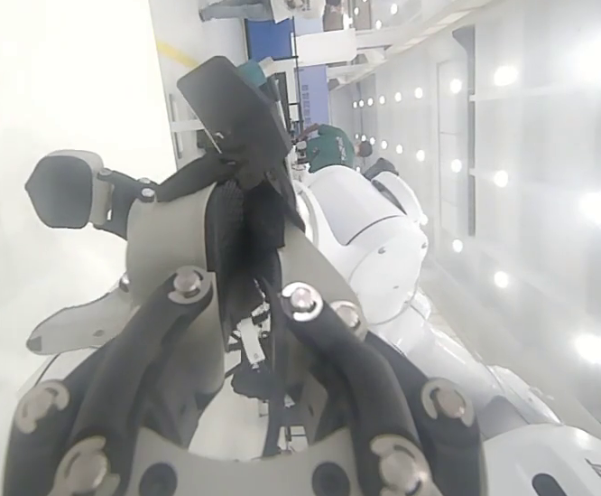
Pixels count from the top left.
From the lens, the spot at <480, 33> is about 5.5 m away.
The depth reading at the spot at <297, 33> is 5.8 m.
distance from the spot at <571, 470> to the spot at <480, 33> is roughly 6.3 m
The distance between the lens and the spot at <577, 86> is 4.4 m.
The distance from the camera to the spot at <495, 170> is 5.6 m.
